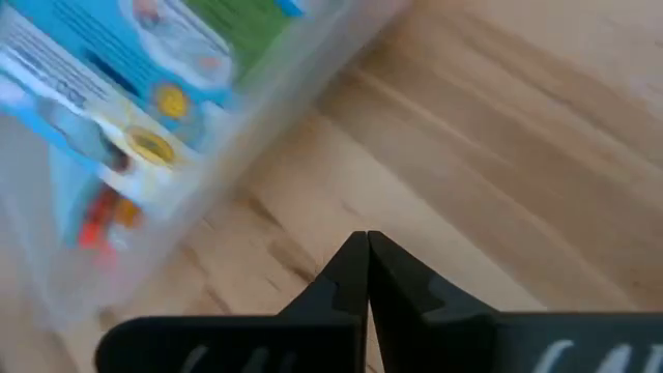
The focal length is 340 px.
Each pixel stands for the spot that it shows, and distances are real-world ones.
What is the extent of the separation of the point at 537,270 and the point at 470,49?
6.7 cm

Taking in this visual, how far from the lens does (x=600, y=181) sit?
86mm

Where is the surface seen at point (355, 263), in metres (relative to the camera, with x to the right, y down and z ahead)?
(0.004, 0.018, 0.079)

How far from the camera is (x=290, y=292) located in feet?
0.431

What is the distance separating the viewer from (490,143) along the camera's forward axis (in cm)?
9.8

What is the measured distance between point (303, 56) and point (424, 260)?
0.277ft

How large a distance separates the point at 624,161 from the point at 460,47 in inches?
2.09

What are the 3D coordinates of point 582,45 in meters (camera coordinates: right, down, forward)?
(0.064, -0.037, 0.087)

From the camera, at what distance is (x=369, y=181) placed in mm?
115

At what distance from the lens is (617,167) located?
85 millimetres

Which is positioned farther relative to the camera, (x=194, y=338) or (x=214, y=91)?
(x=214, y=91)

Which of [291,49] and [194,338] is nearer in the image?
[194,338]

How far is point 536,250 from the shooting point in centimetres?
9.3

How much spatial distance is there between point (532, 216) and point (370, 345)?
6.9 centimetres

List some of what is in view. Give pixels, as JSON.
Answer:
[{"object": "green-and-blue crayon box", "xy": [124, 73]}]

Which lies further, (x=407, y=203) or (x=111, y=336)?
(x=407, y=203)

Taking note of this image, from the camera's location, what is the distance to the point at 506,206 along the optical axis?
0.096m

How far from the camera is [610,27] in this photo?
0.085 m
